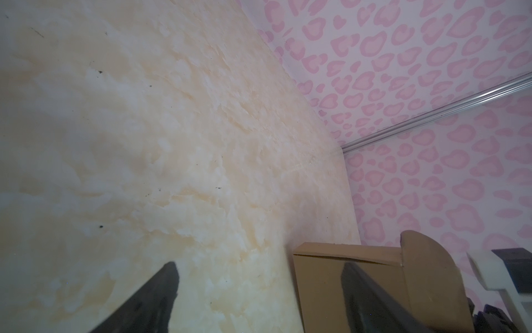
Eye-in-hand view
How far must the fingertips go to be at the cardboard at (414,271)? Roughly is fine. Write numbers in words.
Twenty centimetres

